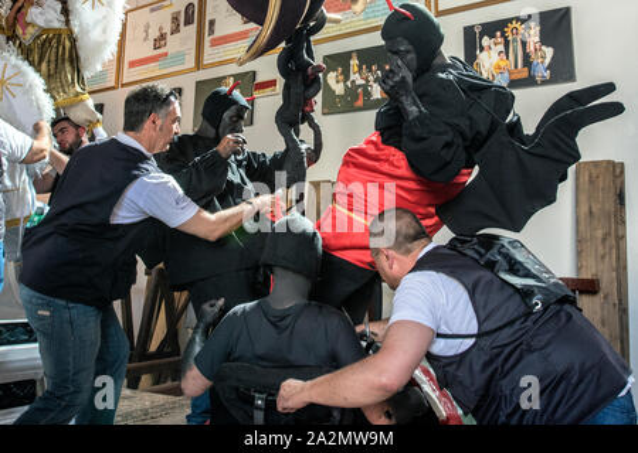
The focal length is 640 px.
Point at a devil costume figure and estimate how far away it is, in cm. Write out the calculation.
Pixel: (217, 194)
Edge pixels: (223, 89), (226, 307)
Apparent size = sqrt((226 - 223)**2 + (307 - 89)**2) = 218 px
True size ~ 93.4 cm
Depth = focal length * true size / apparent size = 640 * 93.4 / 218 = 274.2 cm
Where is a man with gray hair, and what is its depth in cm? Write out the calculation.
Pixel: (104, 255)
Edge pixels: (44, 422), (166, 88)
Apparent size = sqrt((166 - 44)**2 + (422 - 88)**2) = 356 px
True size ~ 142.8 cm
Depth = focal length * true size / apparent size = 640 * 142.8 / 356 = 256.7 cm
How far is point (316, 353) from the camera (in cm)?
221.7
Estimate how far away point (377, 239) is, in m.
2.318
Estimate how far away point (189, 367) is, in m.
2.310
